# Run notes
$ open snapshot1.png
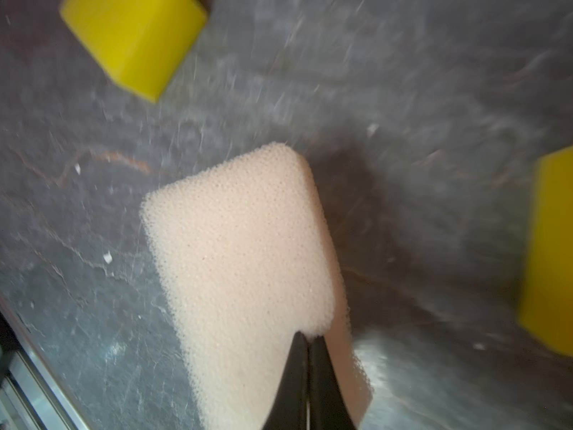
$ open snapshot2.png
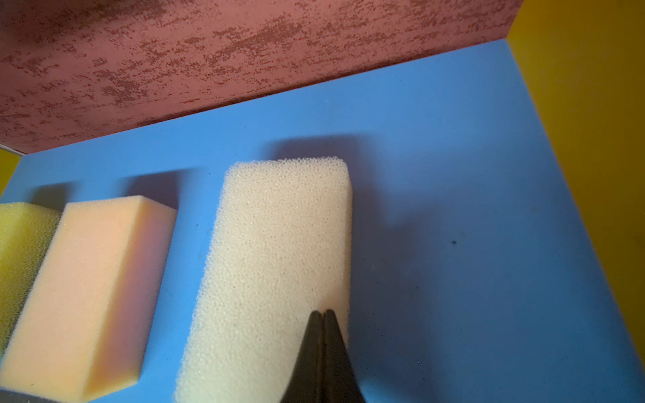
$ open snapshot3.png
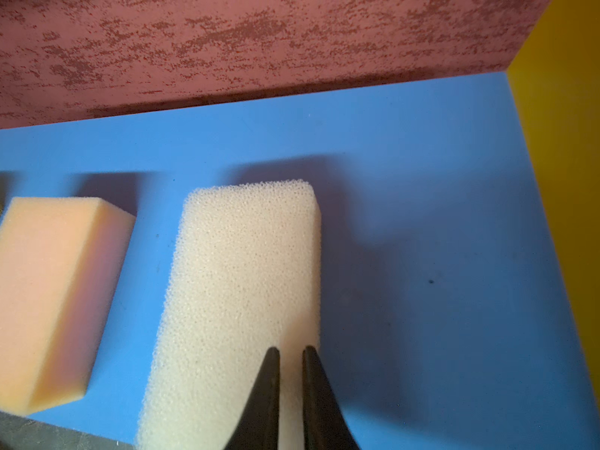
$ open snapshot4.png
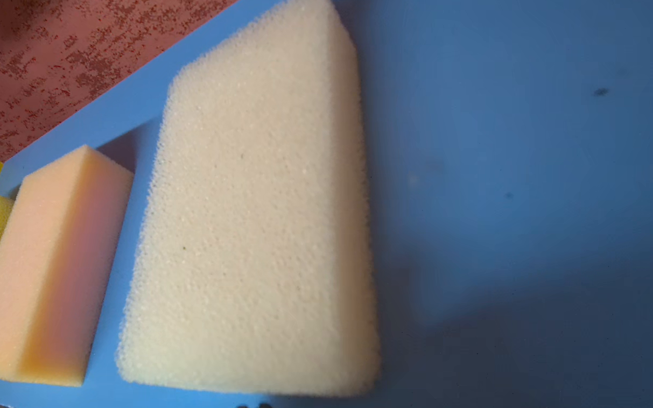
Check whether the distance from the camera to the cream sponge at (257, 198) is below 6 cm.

No.

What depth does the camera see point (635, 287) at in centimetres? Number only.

8.0

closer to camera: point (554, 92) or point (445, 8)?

point (554, 92)

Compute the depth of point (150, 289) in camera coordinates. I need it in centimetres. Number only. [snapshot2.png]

14.3

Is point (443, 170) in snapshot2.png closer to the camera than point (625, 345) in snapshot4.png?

No.

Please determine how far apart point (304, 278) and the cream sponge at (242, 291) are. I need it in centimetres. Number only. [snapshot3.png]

2.7

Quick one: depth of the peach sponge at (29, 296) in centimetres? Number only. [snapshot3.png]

12.4

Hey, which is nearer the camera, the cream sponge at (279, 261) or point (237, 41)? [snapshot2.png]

cream sponge at (279, 261)

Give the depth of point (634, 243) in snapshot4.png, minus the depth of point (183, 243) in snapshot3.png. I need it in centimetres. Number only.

-4.0

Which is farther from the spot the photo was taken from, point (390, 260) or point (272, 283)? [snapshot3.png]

point (390, 260)

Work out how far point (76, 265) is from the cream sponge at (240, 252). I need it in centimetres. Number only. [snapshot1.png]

19.9

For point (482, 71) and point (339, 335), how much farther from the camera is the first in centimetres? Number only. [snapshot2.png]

6.0

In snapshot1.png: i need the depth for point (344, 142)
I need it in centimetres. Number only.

13.4

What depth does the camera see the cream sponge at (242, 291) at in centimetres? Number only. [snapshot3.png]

10.8

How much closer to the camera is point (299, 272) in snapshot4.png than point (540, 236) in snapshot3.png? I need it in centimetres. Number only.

4.1

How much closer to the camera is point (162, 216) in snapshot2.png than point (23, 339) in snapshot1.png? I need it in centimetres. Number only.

8.9

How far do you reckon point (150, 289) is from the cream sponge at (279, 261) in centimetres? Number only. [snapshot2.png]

10.2

